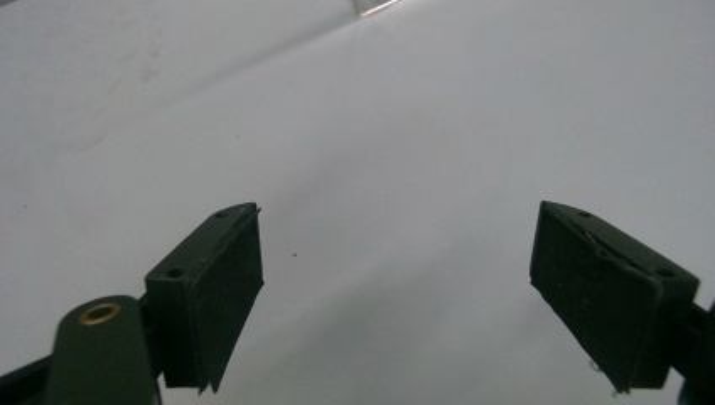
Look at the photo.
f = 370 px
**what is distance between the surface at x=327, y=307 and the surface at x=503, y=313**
It comes to 6.3 centimetres.

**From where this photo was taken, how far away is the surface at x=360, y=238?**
14.9 centimetres or so.

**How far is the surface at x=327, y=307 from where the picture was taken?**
Maybe 13.6 centimetres.

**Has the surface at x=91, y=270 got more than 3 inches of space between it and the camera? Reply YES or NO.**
YES

